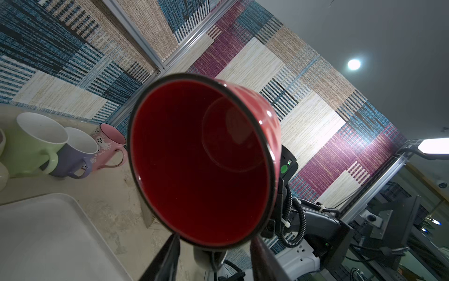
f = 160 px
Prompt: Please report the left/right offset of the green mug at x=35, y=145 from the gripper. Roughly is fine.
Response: Left by 35 cm.

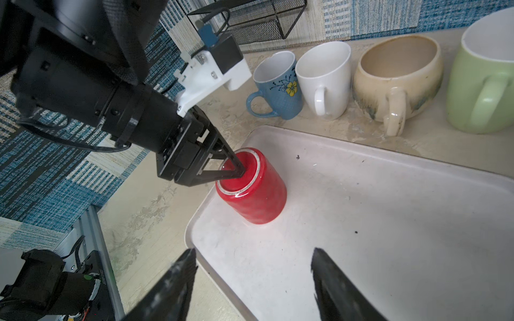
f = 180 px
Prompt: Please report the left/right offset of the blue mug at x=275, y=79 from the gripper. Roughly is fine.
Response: Right by 3 cm.

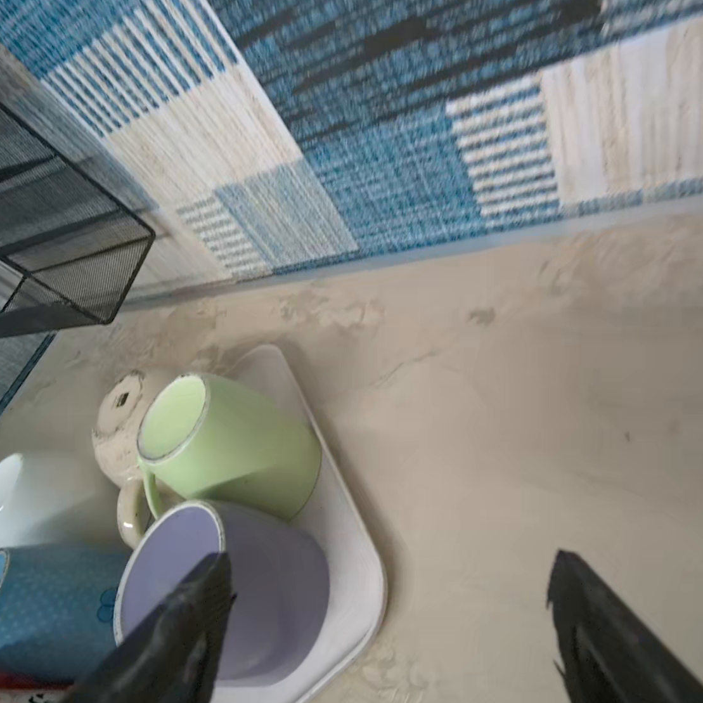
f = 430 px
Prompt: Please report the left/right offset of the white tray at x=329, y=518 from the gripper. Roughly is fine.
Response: Left by 5 cm.

